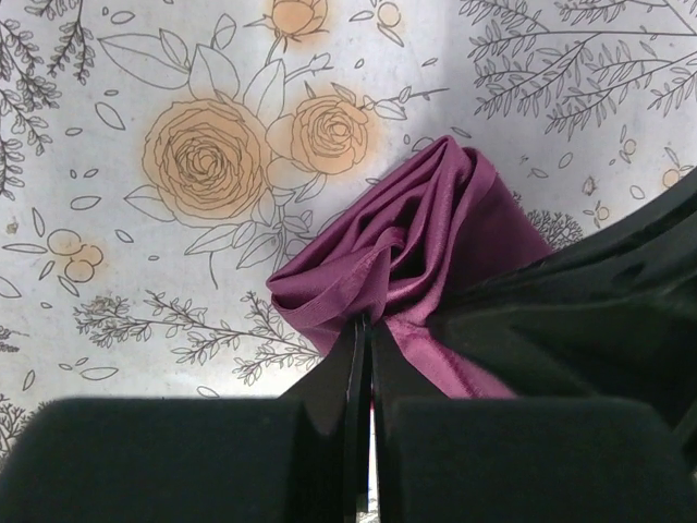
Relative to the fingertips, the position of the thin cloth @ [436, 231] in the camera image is higher.
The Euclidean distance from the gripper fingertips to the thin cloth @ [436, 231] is 4 centimeters.
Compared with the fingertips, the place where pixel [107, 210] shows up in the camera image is higher.
